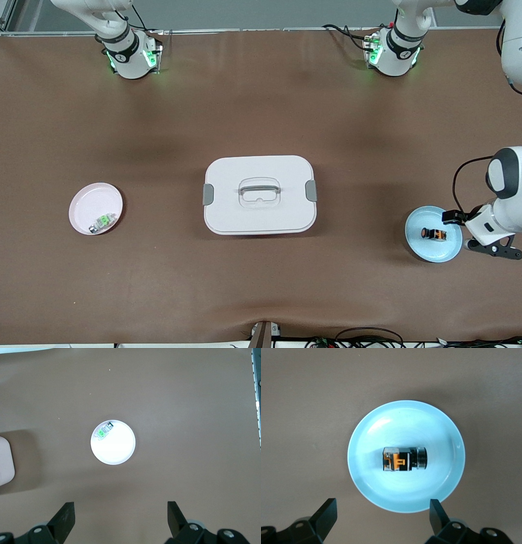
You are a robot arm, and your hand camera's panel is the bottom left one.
how wide the pink plate seen at (118, 450) is? Approx. 18.6 cm
Could you estimate how far the pink plate seen at (118, 450) is from the camera? Approx. 66.4 cm
